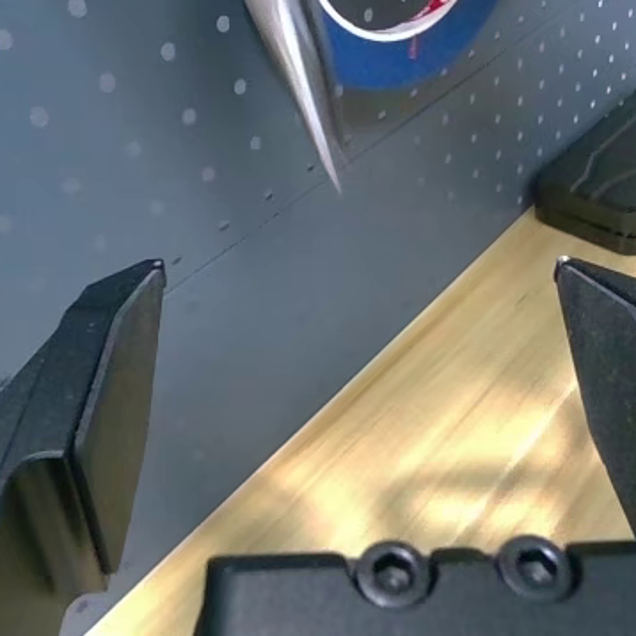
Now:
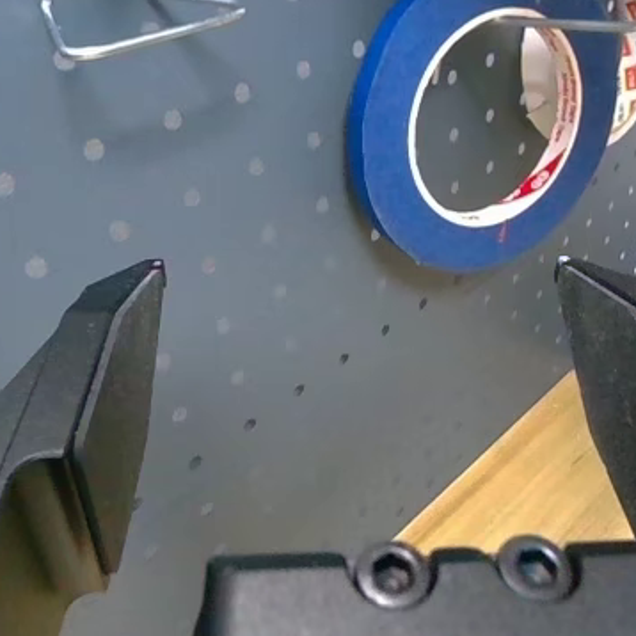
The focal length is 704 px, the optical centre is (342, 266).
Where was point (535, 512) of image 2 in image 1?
[481, 349]
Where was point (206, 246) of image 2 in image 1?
[101, 61]
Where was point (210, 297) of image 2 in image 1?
[113, 118]
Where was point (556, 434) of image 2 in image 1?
[500, 279]
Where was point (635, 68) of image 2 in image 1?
out of view
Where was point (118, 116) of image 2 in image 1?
out of view
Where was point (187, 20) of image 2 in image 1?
out of view
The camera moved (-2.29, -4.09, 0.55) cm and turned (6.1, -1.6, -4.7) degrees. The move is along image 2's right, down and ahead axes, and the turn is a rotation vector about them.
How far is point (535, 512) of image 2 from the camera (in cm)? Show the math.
In image 1: (481, 349)
Lens distortion: small
Corrected for the turn = (481, 349) rotated by (-6.1, 1.6, 4.7) degrees = (494, 439)
Disparity in y = 439 - 512 = -73 px
Pixels from centre = 439 - 266 = 173 px
Depth = (focal length · move down - pixels from centre · move ahead) / disparity = (704 · (-4.09) - 173 · 0.55) / (-73) = (-2879.36 - 95.15) / (-73) = -2974.51 / (-73) = 40.7 cm
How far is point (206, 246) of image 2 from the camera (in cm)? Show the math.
In image 1: (101, 61)
Lens distortion: small
Corrected for the turn = (101, 61) rotated by (-6.1, 1.6, 4.7) degrees = (143, 124)
Disparity in y = 124 - 246 = -122 px
Pixels from centre = 124 - 266 = -142 px
Depth = (focal length · move down - pixels from centre · move ahead) / disparity = (704 · (-4.09) - (-142) · 0.55) / (-122) = (-2879.36 - (-78.1)) / (-122) = -2801.26 / (-122) = 23.0 cm
